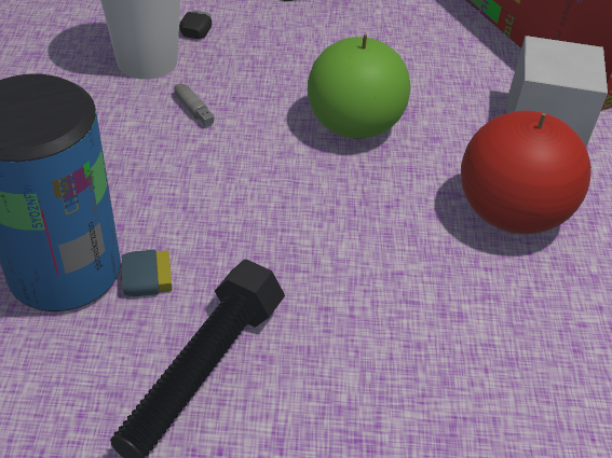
the block at pixel 560,82 depth (from camera) ... 55.3 centimeters
d(the can at pixel 43,189, the block at pixel 560,82) ... 34.5 centimeters
the point at 178,308 camera depth ... 47.3 centimeters
the point at 579,154 camera depth ... 48.8 centimeters
